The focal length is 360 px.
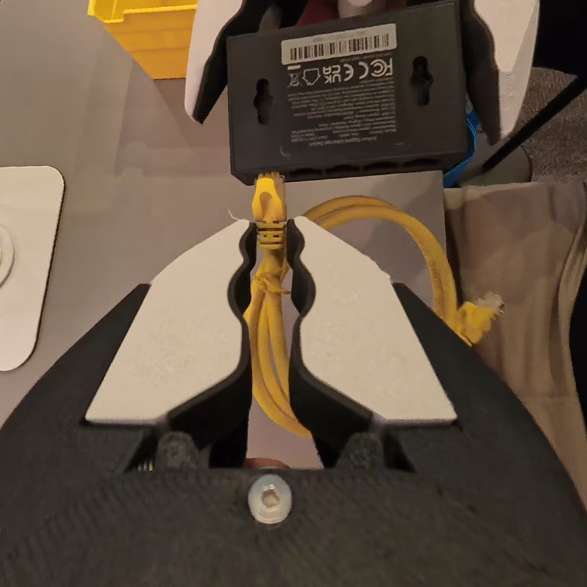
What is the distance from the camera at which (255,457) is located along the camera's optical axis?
13.15 inches

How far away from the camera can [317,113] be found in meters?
0.12

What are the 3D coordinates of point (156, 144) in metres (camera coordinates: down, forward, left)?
(-0.172, 0.379, 0.157)

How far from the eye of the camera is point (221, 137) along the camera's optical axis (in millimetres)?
375

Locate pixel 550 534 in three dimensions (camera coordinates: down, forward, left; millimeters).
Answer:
(32, 56, -35)

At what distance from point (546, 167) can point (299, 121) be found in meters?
1.22

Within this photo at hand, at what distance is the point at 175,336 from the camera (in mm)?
79

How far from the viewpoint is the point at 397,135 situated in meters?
0.12

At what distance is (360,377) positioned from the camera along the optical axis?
7.3 cm

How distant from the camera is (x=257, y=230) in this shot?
0.13 meters

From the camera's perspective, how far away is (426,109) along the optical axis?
117mm

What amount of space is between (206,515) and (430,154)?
0.12 meters

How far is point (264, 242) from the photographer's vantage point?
135 millimetres

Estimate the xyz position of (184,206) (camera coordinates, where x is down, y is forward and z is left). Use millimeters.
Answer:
(-96, 368, 119)
